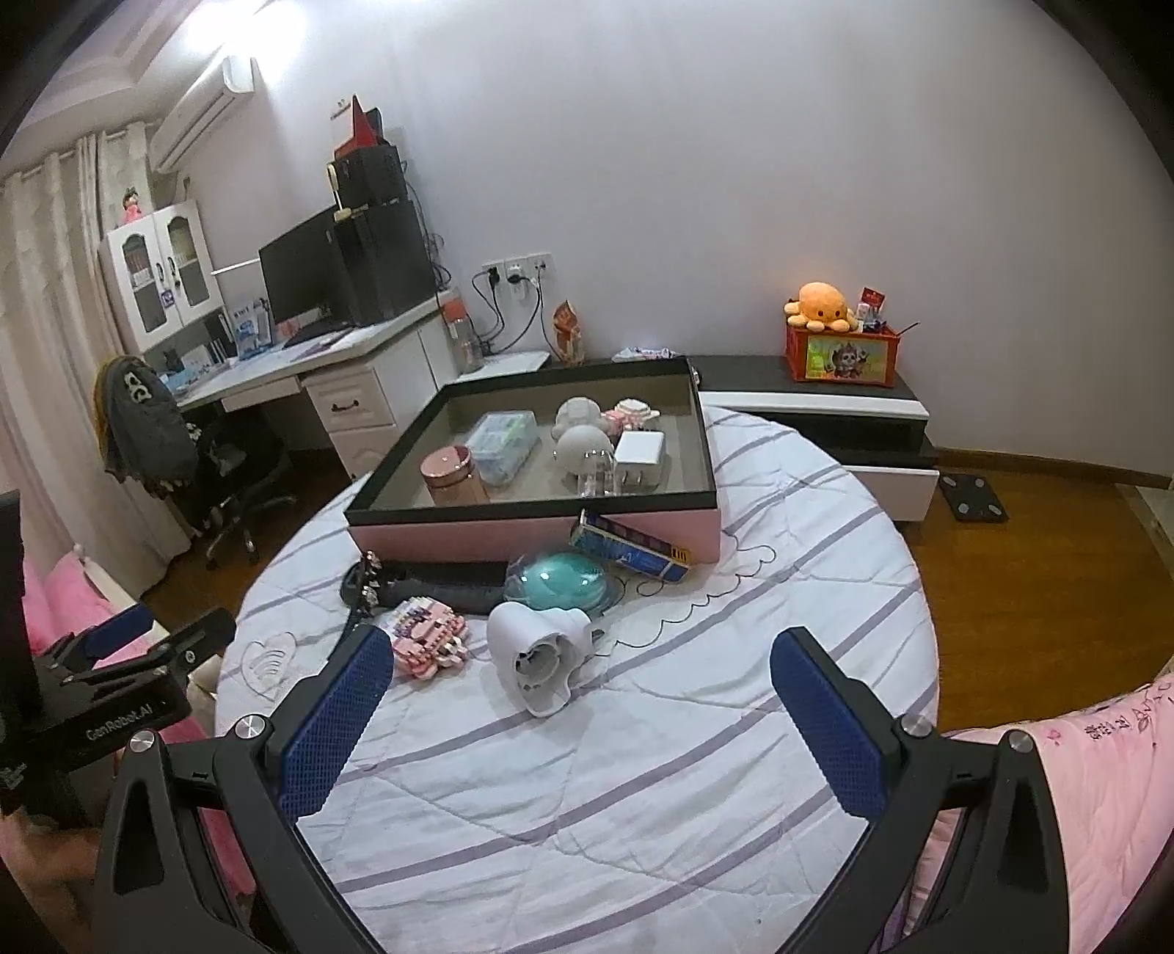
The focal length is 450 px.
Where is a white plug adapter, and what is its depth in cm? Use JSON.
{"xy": [640, 457], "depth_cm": 36.9}
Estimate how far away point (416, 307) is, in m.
1.307
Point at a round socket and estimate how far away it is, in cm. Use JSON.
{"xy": [540, 650], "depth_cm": 23.7}
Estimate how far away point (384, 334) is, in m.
1.140
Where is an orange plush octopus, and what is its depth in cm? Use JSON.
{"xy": [820, 303], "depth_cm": 101.7}
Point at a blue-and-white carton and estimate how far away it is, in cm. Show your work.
Pixel: (632, 551)
Edge pixels: (573, 527), (687, 572)
Apparent span = sqrt((687 - 573)**2 + (572 - 527)**2) = 123 px
Physical span ~ 8.1 cm
Depth = focal length * physical span / apparent span = 450 * 8.1 / 123 = 29.6 cm
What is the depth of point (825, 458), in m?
0.368
